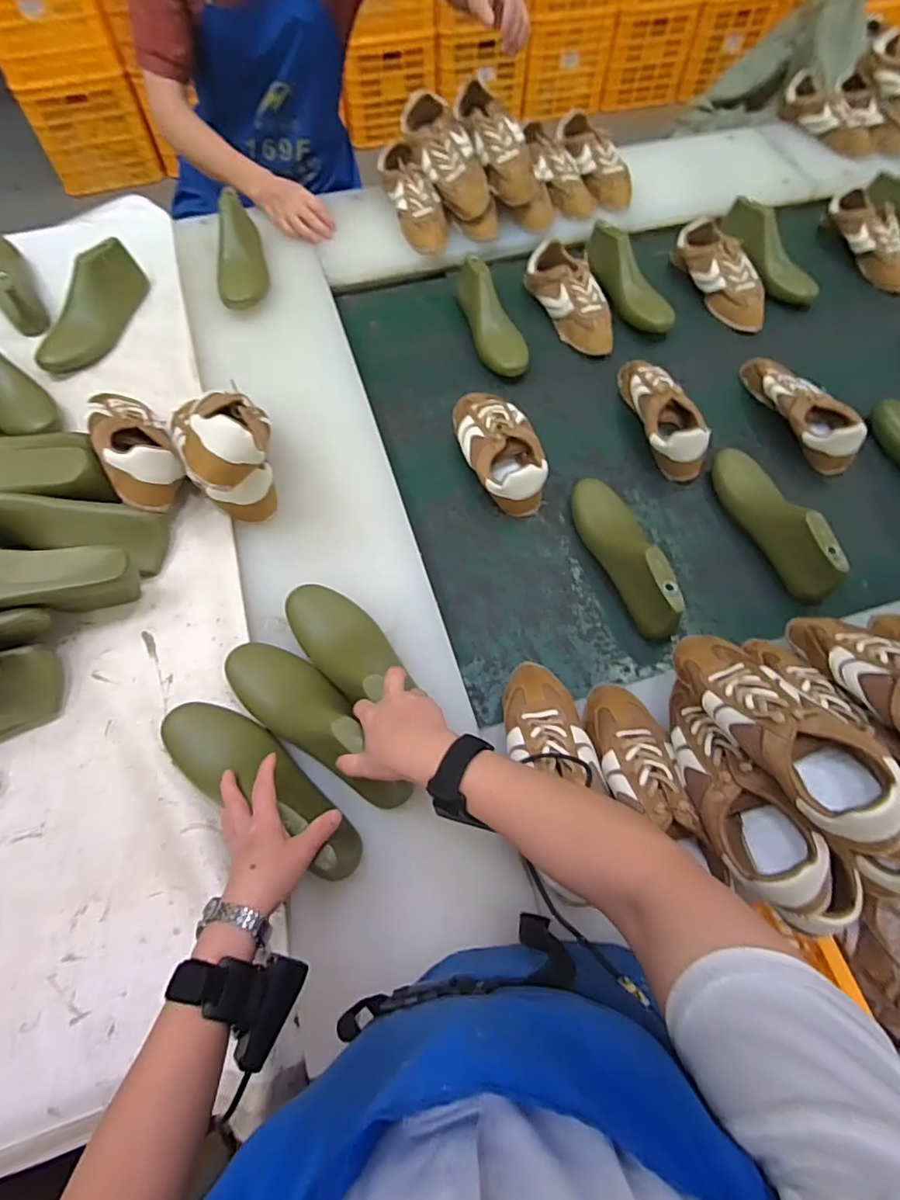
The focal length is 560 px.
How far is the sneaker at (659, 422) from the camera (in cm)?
86.6
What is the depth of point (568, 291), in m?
0.945
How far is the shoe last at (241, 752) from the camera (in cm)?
56.4
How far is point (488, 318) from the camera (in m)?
0.908
